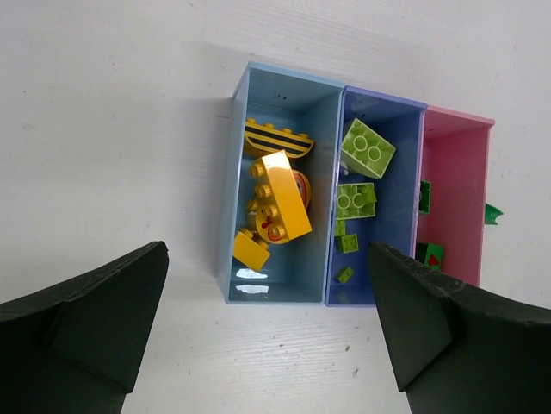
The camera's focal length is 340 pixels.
(1) Suppose the photo fades out column by column, beginning on the left. Is the pink bin seen at x=456, y=138 gone before the middle of the picture?
Solution: no
(2) Which half of the photo would a careless crop have to discard to lose the part of the pink bin seen at x=456, y=138, right or left?
Solution: right
